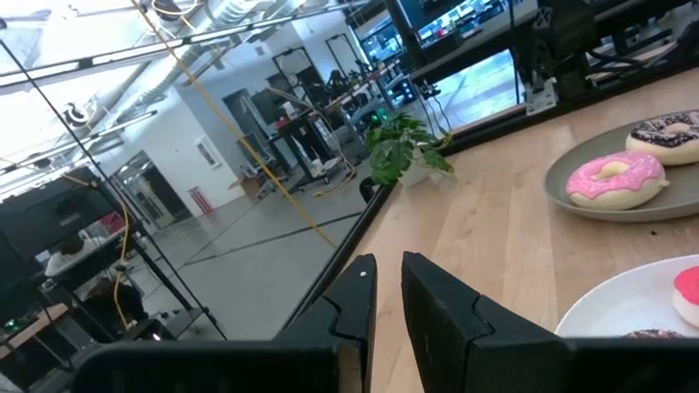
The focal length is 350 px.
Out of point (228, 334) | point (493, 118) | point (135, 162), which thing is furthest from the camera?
point (135, 162)

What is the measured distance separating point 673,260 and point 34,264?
227.0cm

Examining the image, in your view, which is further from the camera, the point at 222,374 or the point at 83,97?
the point at 83,97

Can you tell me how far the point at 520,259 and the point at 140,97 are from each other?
5.359 meters

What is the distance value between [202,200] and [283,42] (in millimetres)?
2468

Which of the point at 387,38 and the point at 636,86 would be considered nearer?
the point at 636,86

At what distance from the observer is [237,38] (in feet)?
14.904

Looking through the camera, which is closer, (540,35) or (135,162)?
(540,35)

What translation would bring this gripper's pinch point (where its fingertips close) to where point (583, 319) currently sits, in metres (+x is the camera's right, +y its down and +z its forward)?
(0.159, 0.068, 0.146)

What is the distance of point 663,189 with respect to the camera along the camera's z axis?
13.37 inches

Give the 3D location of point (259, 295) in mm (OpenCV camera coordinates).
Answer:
(-679, 697, 2582)

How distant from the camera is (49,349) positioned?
161.9 cm

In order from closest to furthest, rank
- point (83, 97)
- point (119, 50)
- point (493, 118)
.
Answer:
point (493, 118) < point (119, 50) < point (83, 97)

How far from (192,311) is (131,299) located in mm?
551

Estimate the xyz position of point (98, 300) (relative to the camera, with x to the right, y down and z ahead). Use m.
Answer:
(-1.360, 0.540, 1.876)

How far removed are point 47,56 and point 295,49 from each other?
2678 millimetres

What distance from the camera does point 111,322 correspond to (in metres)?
1.904

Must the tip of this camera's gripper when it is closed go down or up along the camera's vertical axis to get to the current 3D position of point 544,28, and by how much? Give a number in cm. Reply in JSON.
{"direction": "up", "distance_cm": 30.1}

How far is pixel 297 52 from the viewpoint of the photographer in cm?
460.7

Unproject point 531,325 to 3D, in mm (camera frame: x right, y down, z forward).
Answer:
(32, 22, 62)

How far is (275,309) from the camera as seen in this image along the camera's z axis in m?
2.273

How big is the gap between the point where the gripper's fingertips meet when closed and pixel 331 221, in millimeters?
3067

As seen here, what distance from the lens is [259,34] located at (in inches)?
182.88

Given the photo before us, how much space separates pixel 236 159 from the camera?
16.405 ft

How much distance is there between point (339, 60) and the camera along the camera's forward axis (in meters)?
4.851

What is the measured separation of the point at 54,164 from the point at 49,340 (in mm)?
2743

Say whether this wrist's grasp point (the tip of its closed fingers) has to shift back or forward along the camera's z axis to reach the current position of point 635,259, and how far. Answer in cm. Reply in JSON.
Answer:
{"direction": "forward", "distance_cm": 18.3}
